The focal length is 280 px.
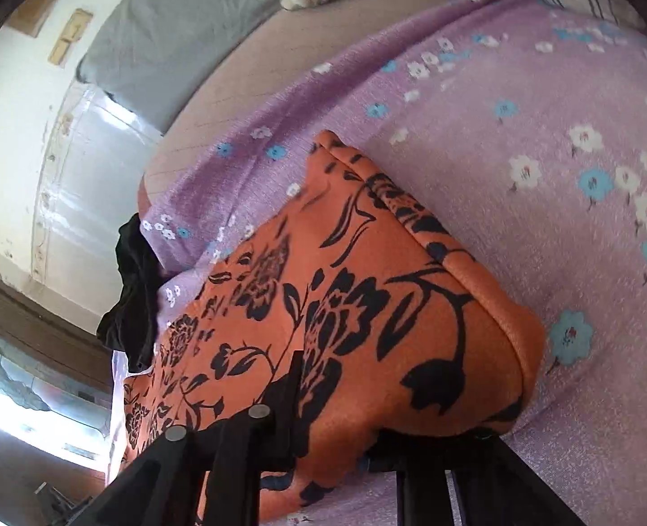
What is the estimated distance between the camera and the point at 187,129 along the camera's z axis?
373mm

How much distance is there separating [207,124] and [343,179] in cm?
30.2

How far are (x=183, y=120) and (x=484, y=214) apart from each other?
0.47m

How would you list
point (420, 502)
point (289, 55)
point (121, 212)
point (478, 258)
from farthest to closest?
point (121, 212), point (289, 55), point (478, 258), point (420, 502)

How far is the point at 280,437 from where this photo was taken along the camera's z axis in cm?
7.0

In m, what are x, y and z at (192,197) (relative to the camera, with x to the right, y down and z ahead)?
(-0.202, -0.105, 0.387)

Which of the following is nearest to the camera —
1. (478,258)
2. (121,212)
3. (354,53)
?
(478,258)

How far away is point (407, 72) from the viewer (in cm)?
25.4

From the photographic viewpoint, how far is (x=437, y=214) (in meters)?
0.15

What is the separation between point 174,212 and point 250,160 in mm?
156

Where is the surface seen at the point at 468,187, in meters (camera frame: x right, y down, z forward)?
(0.087, -0.047, 0.145)

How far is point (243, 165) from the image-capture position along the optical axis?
0.37 meters

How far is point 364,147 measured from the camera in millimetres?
245

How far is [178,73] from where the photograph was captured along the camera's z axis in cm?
37.9

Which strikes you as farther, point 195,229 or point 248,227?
point 195,229

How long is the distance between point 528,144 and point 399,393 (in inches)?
6.46

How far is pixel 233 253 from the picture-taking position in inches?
11.77

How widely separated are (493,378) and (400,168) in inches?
6.70

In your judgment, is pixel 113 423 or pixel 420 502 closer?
pixel 420 502

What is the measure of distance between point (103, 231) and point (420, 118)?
5.385 ft

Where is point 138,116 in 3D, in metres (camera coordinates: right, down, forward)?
(-0.379, -0.312, 0.416)

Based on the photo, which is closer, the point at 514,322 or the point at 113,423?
the point at 514,322

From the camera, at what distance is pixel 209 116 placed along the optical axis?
35.0 cm
